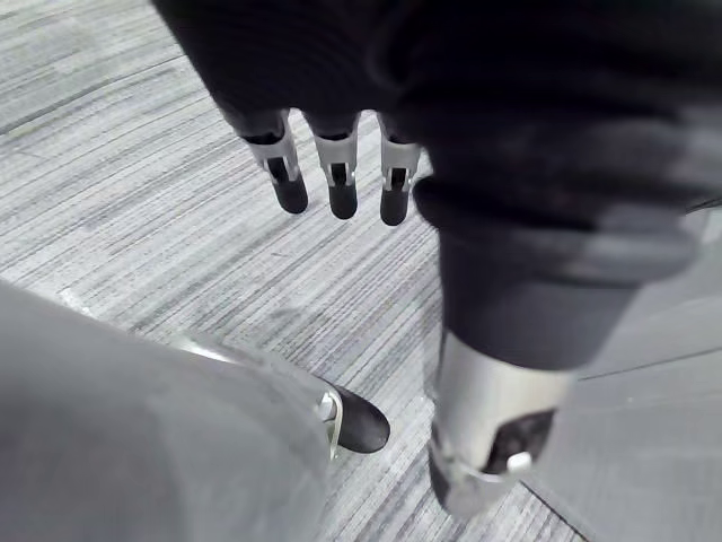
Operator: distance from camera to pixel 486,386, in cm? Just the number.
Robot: 9.4
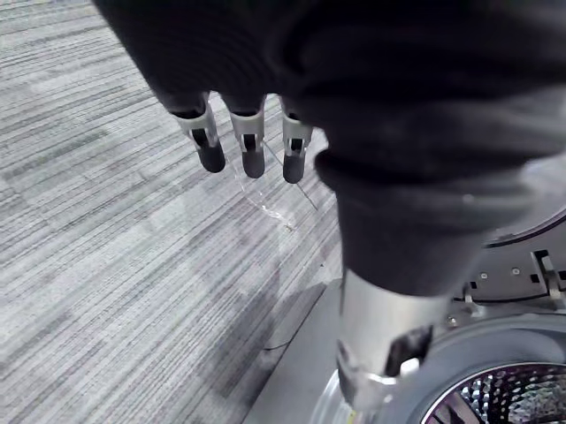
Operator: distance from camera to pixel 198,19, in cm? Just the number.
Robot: 5.0
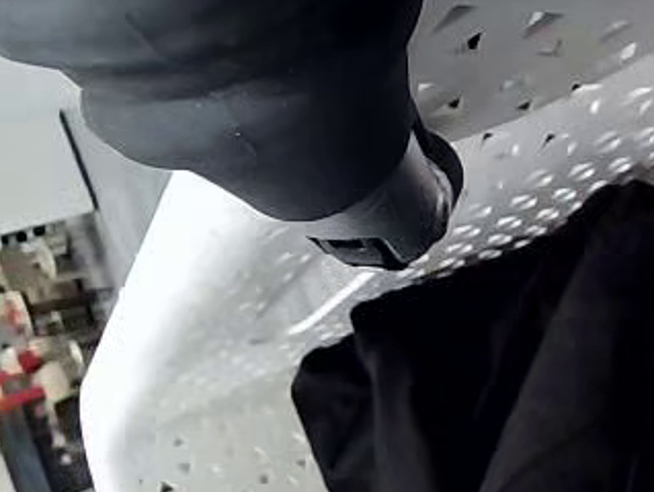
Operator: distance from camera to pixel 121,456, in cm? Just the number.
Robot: 23.8
